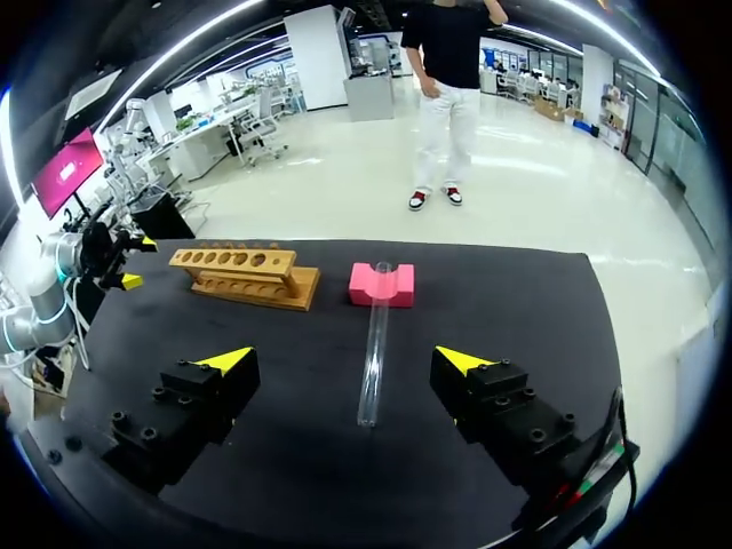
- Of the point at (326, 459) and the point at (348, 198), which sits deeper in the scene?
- The point at (348, 198).
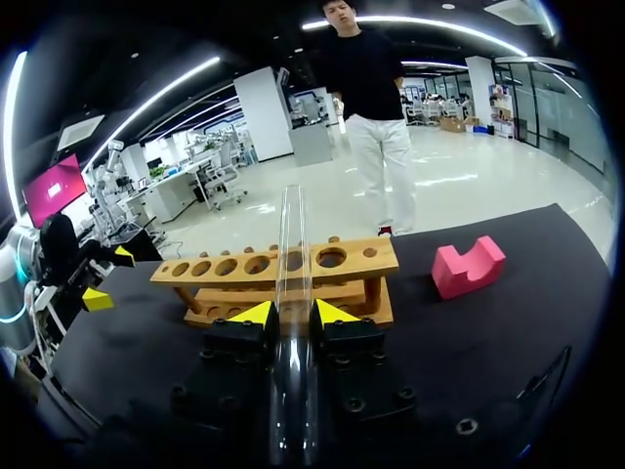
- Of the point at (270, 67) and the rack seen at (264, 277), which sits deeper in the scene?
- The point at (270, 67).
